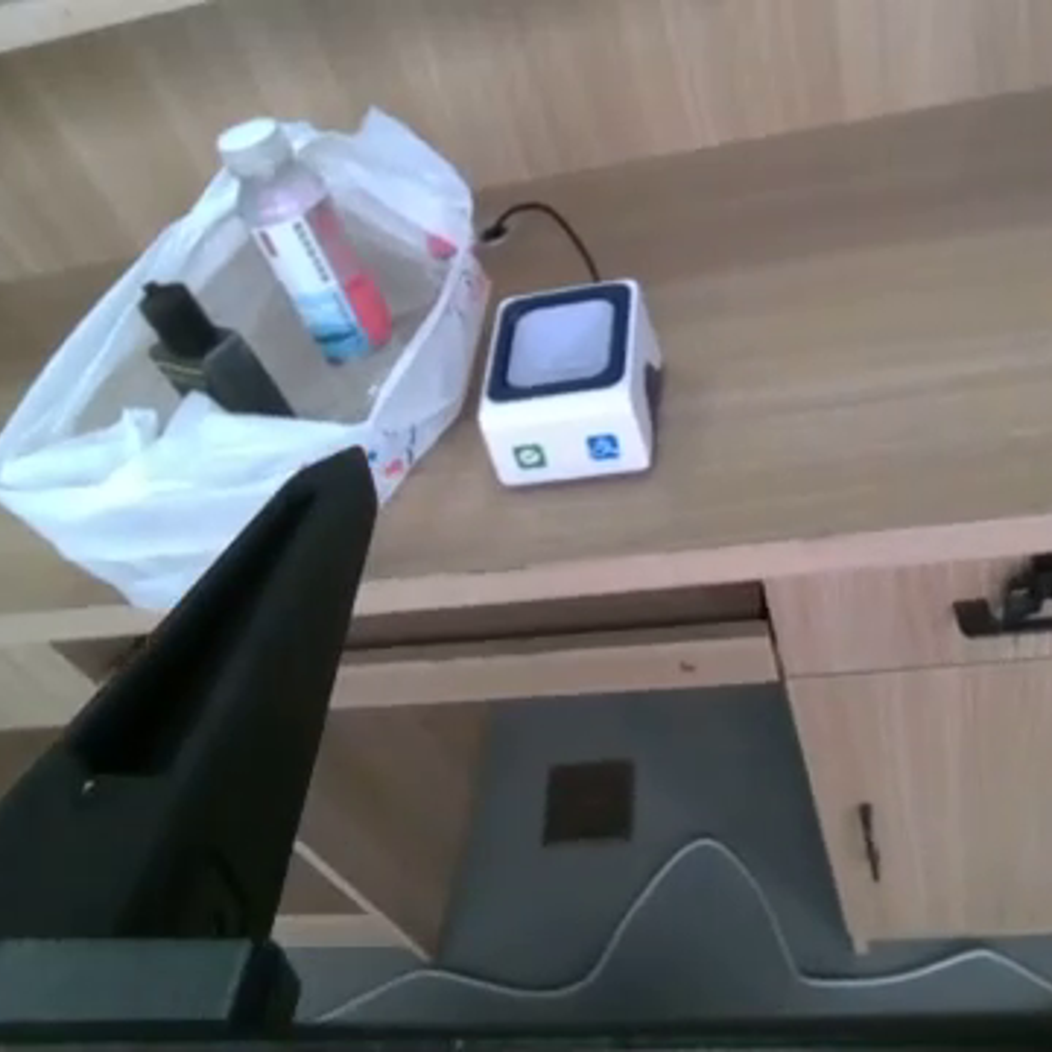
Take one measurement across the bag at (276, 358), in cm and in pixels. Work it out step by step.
True size: about 34.1 cm
Opposite edges: (96, 574), (444, 160)
Apparent size = sqrt((444 - 96)^2 + (574 - 160)^2) = 541 px
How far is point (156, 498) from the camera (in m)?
0.525
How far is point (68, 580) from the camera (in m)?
0.623
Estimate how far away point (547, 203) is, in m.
0.823
